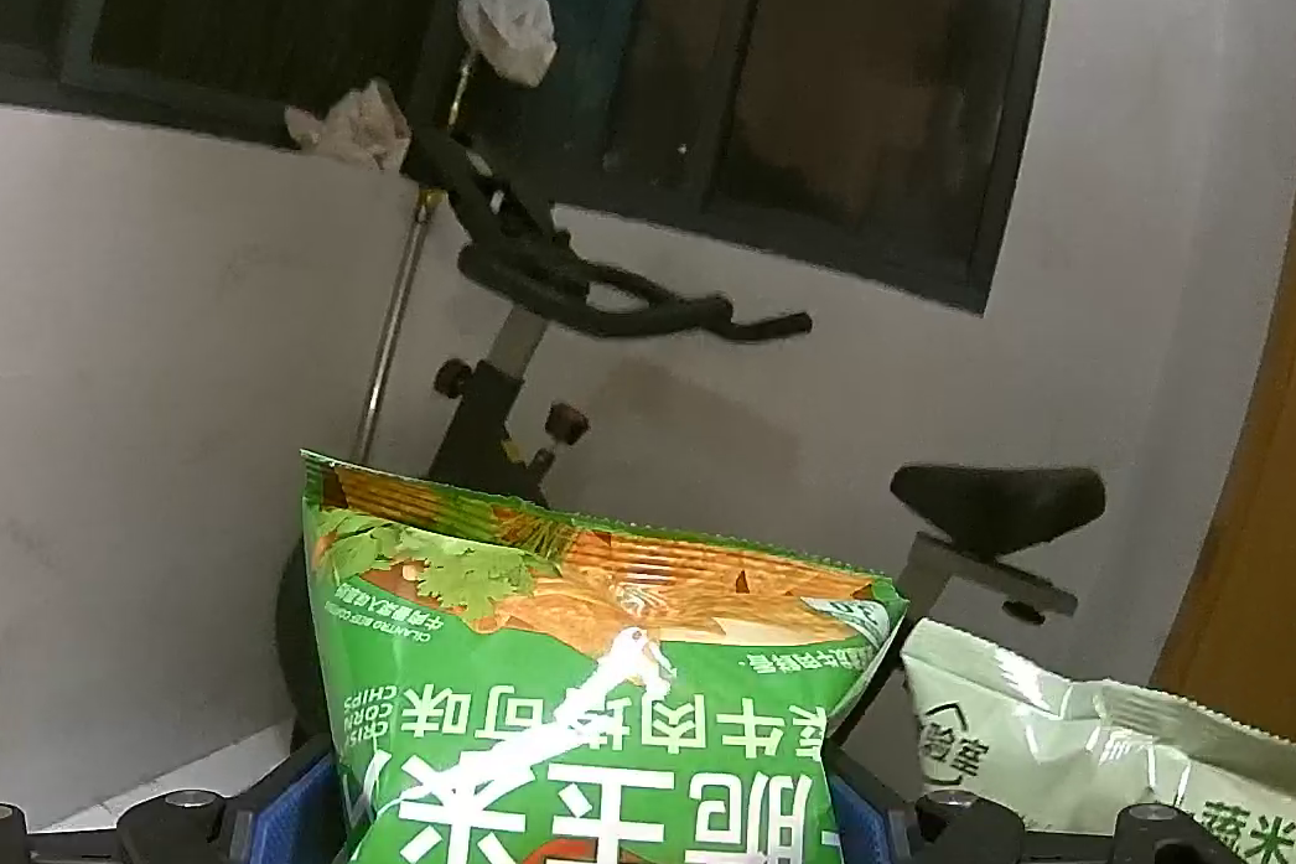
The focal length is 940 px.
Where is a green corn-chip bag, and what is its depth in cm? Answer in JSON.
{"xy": [584, 720], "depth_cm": 12.2}
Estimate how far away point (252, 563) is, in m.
1.40
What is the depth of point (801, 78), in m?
1.30
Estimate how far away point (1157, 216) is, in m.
0.99
